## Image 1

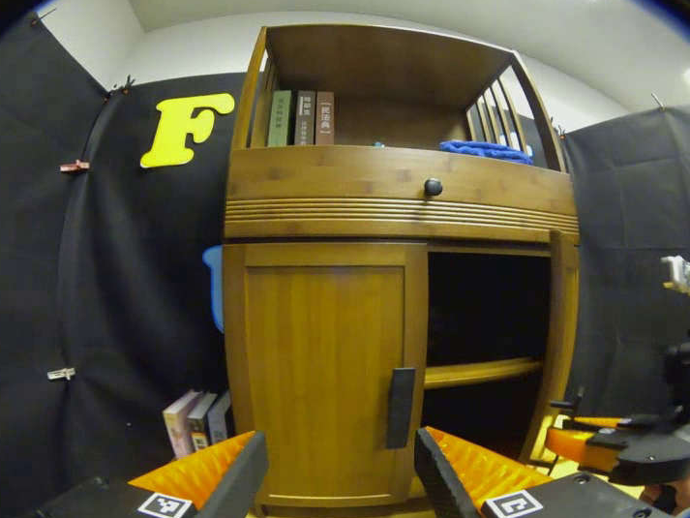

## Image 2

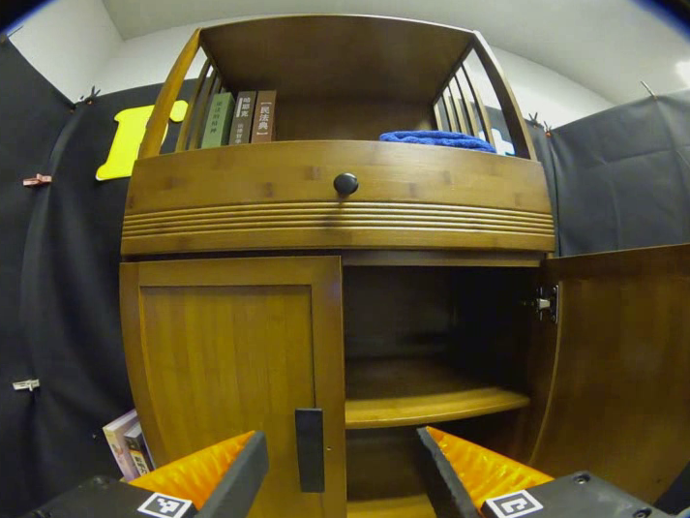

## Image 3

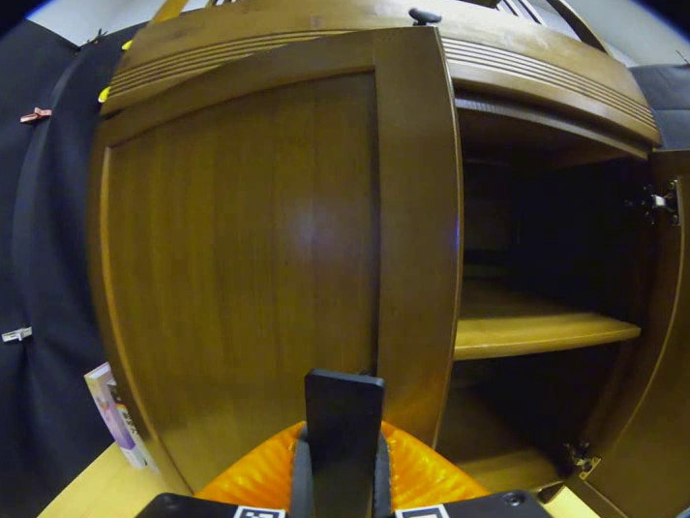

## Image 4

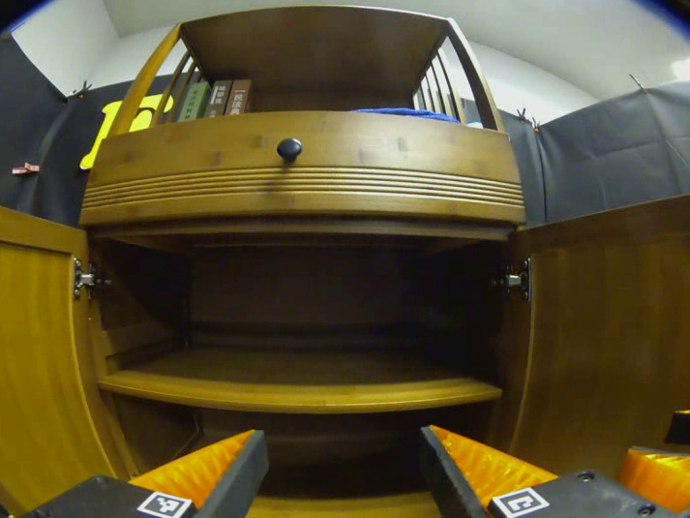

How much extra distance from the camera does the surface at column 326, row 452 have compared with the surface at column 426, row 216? About 13.6 cm.
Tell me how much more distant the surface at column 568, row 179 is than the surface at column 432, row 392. About 32.8 cm.
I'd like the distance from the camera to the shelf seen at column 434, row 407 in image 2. About 36.5 cm.
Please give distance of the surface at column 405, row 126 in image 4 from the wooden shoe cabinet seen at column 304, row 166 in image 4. About 6.4 cm.
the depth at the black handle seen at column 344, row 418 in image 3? About 9.1 cm.
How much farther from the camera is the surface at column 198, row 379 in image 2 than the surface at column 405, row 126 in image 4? 15.7 cm.
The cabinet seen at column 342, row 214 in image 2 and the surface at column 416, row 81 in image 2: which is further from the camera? The surface at column 416, row 81 in image 2.
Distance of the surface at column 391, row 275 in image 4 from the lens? About 33.8 cm.
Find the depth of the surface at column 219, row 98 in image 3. About 12.0 cm.
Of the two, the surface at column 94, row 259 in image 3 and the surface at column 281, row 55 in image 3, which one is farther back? The surface at column 94, row 259 in image 3.
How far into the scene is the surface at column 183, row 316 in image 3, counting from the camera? About 13.8 cm.
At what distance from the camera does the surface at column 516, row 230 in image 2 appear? About 35.4 cm.
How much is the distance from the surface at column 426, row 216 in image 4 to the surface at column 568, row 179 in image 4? About 55.5 cm.
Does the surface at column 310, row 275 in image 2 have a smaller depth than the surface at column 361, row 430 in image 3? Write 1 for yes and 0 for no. 0
